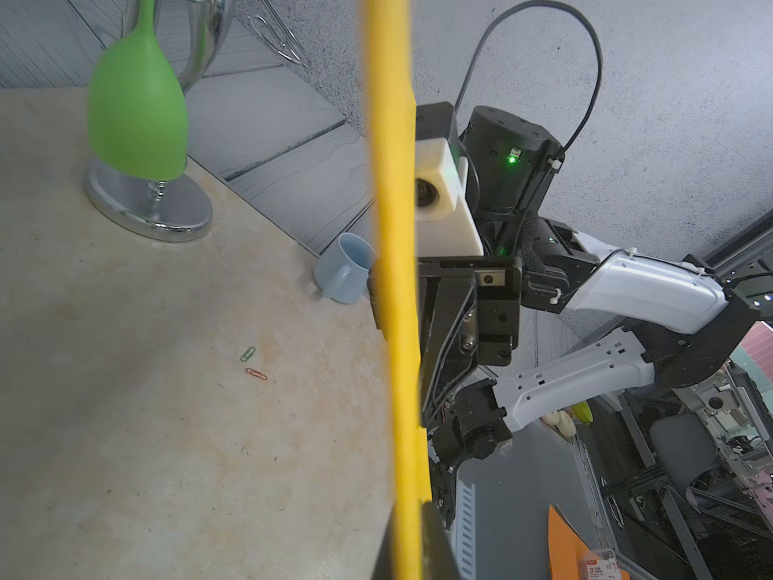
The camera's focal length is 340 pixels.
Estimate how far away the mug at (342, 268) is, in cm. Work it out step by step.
Real size ≈ 11.8 cm
Edges: (332, 298), (355, 234)
Apparent size = sqrt((355 - 332)^2 + (298 - 234)^2) = 68 px
Depth = focal length * real size / apparent size = 340 * 11.8 / 68 = 59.0 cm
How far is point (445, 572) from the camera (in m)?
0.067
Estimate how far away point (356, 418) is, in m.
0.502
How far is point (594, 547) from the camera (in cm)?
71.5
